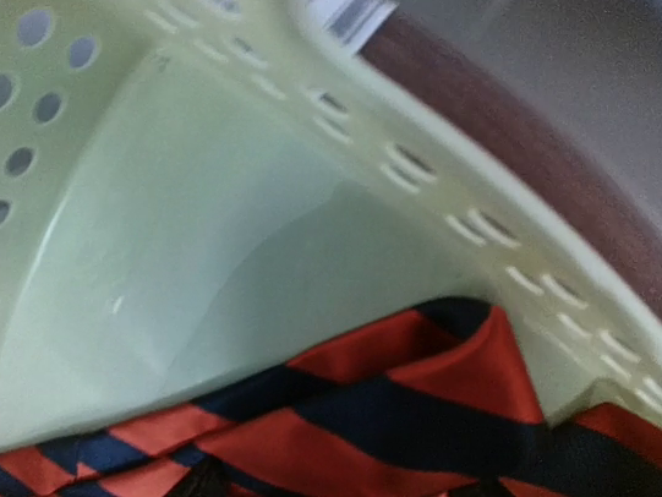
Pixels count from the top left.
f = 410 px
range to the basket wall at pixel <178, 245> = 10 centimeters
pixel <580, 45> ↔ the basket wall at pixel <178, 245> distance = 12 centimeters
pixel <217, 289> / pixel <121, 274> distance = 3 centimeters
pixel <198, 481> to pixel <133, 44> straight line = 11 centimeters
pixel <561, 125> to pixel <102, 170> straight line = 12 centimeters
pixel <121, 274>-pixel <198, 481> closer to camera = pixel <198, 481>
pixel <133, 44> distance from lens = 9 centimeters
